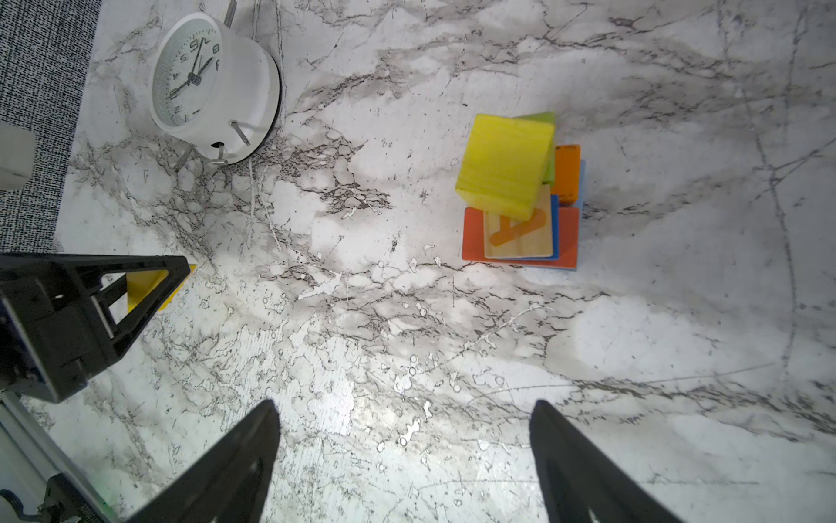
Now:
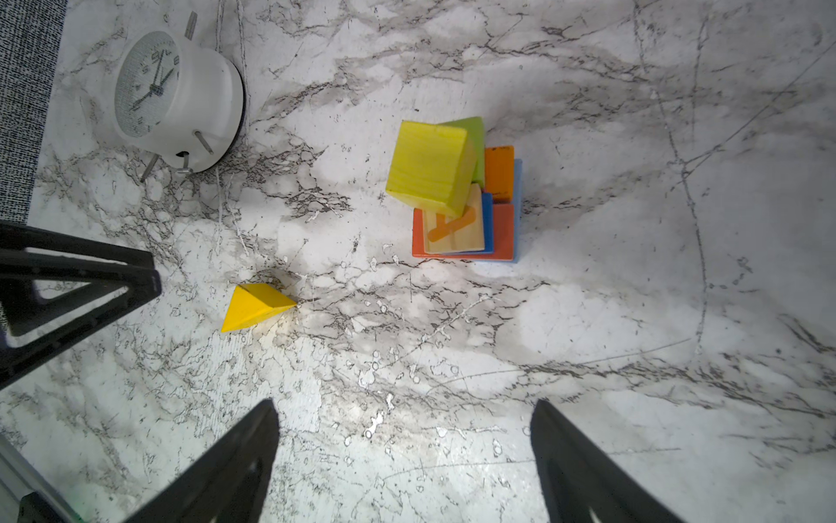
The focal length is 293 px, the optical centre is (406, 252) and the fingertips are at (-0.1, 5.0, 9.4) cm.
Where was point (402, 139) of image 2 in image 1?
[476, 133]
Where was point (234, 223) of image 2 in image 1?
[266, 216]
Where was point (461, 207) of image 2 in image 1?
[531, 209]
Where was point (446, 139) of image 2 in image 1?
[528, 135]
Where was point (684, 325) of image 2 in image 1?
[767, 347]
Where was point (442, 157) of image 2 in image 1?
[522, 154]
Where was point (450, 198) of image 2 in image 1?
[530, 200]
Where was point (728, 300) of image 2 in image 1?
[822, 323]
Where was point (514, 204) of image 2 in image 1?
[579, 207]
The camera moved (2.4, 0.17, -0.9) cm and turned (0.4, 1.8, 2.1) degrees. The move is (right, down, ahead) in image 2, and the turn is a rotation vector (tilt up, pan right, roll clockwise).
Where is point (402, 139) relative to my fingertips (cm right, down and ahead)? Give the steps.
Match in image 1: (476, 133)
Lens distortion: small
Without the rotation = (476, 133) rotated by (-0.4, -1.8, -2.1) degrees = (462, 134)
Parallax in x = 462 - 402 = 60 px
Pixels from centre = 462 - 406 = 56 px
Depth = (focal length * move right - pixels from centre * move ahead) / parallax = (293 * 2.4 - 56 * (-0.9)) / 60 = (703.2 - (-50.4)) / 60 = 753.6 / 60 = 12.6 cm
Right of the camera: about -0.2 cm
Down from the camera: about -4.5 cm
From the fingertips = (right, down, depth) - fingertips = (-0.2, -4.5, 12.6) - (-0.1, 5.0, 9.4) = (-0.1, -9.5, 3.2) cm
Between the fingers? no
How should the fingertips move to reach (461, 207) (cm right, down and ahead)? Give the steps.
Match in image 1: (531, 209)
Lens distortion: small
Without the rotation = (531, 209) rotated by (-0.4, -1.8, -2.1) degrees = (519, 207)
Parallax in x = 519 - 461 = 58 px
Pixels from centre = 519 - 406 = 113 px
Depth = (focal length * move right - pixels from centre * move ahead) / parallax = (293 * 2.4 - 113 * (-0.9)) / 58 = (703.2 - (-101.7)) / 58 = 804.9 / 58 = 13.9 cm
Right of the camera = (x - centre x) * depth / focal length = (461 - 406) * 13.9 / 293 = 2.6 cm
Down from the camera = (y - centre y) * depth / focal length = (207 - 252) * 13.9 / 293 = -2.1 cm
From the fingertips = (right, down, depth) - fingertips = (2.6, -2.1, 13.9) - (-0.1, 5.0, 9.4) = (2.7, -7.1, 4.5) cm
Between the fingers? no
